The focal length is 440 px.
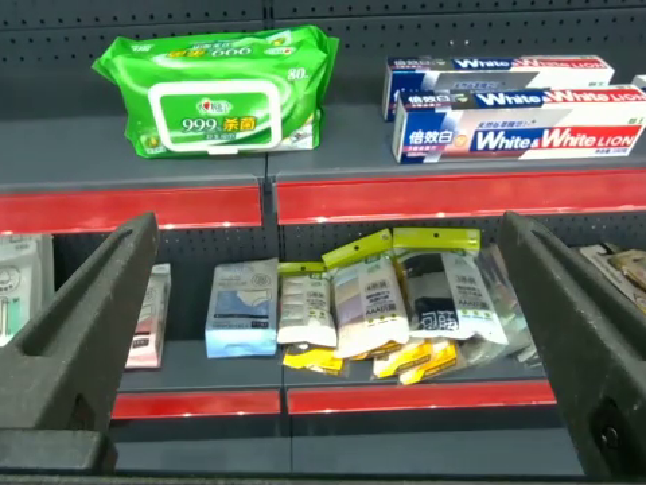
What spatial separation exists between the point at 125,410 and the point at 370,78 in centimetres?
63.9

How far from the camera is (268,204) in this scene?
433mm

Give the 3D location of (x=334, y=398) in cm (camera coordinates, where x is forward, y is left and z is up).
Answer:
(72.3, -1.6, -25.3)

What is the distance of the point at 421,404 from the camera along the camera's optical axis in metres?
0.733

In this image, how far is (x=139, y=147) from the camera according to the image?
1.451 feet

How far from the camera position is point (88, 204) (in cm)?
41.1

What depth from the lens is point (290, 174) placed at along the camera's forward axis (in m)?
0.422

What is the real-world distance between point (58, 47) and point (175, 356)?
51.1 cm

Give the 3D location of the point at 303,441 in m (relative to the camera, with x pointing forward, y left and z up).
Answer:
(0.994, 0.047, -0.446)

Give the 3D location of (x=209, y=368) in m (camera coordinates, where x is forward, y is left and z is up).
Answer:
(0.742, 0.196, -0.214)

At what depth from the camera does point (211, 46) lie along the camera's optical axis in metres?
0.400

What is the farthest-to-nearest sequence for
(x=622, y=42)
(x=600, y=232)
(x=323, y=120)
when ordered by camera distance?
(x=600, y=232)
(x=622, y=42)
(x=323, y=120)

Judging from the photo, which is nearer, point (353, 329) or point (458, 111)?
point (458, 111)

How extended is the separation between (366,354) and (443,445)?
0.416 m

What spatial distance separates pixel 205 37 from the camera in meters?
0.413

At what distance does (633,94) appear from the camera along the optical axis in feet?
1.429

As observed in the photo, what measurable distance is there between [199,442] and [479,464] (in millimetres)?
616

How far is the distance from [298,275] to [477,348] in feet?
1.115

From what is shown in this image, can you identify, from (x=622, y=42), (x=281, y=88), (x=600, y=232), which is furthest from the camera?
(x=600, y=232)

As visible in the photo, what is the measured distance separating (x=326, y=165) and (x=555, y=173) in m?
0.220

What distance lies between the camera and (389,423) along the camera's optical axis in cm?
101.9

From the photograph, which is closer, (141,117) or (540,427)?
(141,117)
